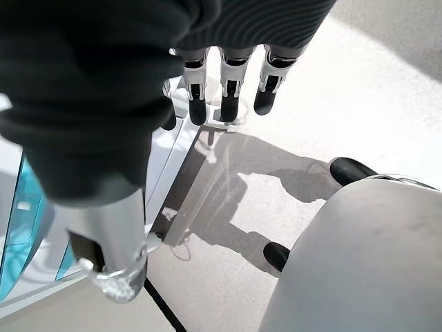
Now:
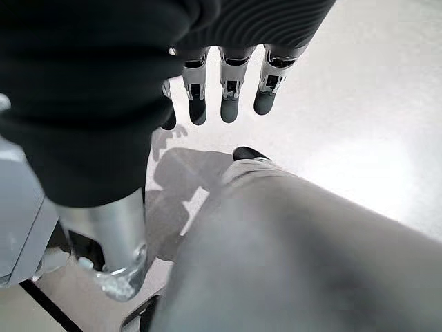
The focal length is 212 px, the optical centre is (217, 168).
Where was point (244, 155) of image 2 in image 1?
[341, 164]
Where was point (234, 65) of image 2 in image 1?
on the gripper
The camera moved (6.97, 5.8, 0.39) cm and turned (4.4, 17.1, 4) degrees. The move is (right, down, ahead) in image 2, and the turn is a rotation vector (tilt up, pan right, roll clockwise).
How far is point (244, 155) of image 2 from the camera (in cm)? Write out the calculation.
Match in image 1: (341, 164)
Lens distortion: small
With the camera's turn undone = (341, 164) rotated by (-4.4, -17.1, -4) degrees = (267, 174)
Shift in x = 267 - 244 = 23 px
Pixels from centre = 267 - 217 = 50 px
Depth = (focal length * move right - pixels from centre * move ahead) / shift = (212 * 6.97 - 50 * 0.39) / 23 = (1477.64 - 19.5) / 23 = 1458.14 / 23 = 63.4 cm
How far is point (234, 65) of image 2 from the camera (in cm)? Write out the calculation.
Match in image 1: it moves with the camera, so can't triangulate
Estimated depth: about 12.9 cm
